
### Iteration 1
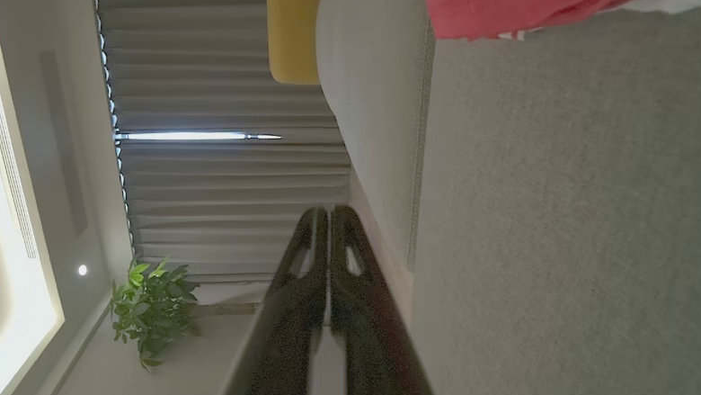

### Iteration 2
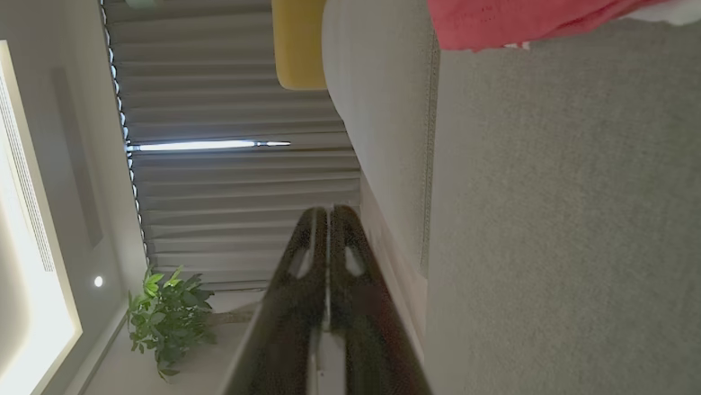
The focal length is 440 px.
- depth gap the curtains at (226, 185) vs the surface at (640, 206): 370 centimetres.
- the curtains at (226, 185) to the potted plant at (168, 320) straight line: 122 centimetres.
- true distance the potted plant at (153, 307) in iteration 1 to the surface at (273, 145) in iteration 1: 159 centimetres.
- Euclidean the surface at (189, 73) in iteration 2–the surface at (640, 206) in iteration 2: 373 centimetres.
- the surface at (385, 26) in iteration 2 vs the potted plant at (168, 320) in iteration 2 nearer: The surface at (385, 26) in iteration 2.
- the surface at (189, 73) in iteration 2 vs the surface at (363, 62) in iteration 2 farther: The surface at (189, 73) in iteration 2.
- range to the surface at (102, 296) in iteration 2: 374 centimetres.
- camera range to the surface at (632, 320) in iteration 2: 16 centimetres.
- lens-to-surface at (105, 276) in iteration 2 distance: 380 centimetres.
